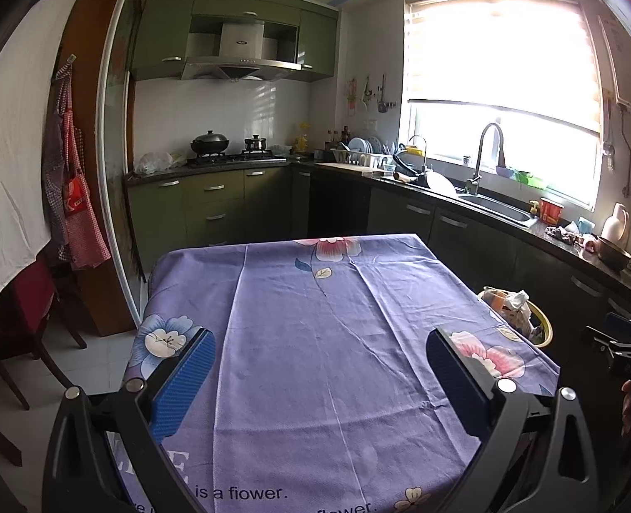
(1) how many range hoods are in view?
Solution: just one
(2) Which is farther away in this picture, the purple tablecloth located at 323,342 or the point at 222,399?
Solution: the purple tablecloth located at 323,342
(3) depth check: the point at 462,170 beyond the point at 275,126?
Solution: no
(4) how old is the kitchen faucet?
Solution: can't tell from a photo
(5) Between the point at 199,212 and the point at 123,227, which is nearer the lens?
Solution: the point at 123,227
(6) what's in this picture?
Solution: A kitchen with green and dark cabinets, a stove and a sink under a bright window, with a table under a purple floral cloth in front and two black gripper jaws at the bottom.
